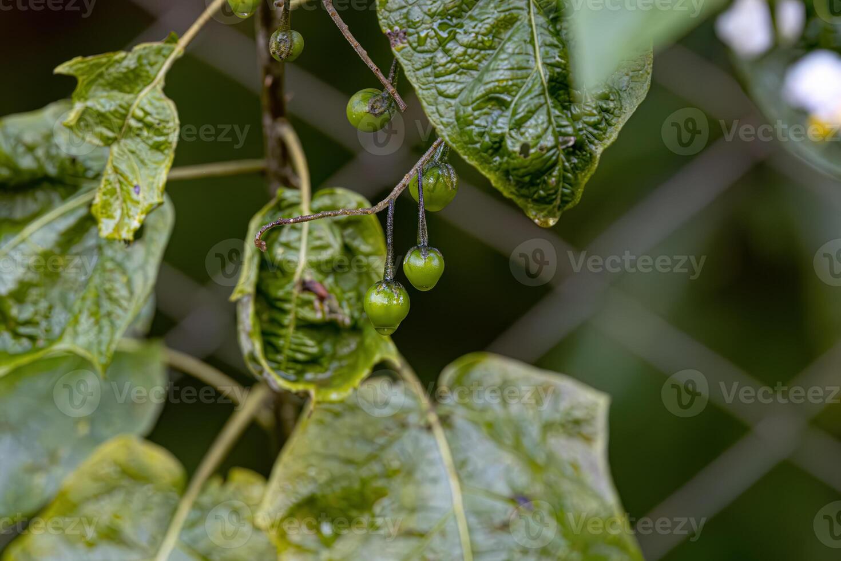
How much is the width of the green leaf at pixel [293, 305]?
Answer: Roughly 31 millimeters
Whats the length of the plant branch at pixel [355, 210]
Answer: Roughly 44 millimeters
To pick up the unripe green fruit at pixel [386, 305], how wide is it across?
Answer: Roughly 10 millimeters
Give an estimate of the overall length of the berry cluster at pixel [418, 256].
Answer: Roughly 42 millimeters
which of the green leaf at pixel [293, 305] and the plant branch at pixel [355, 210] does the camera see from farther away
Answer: The green leaf
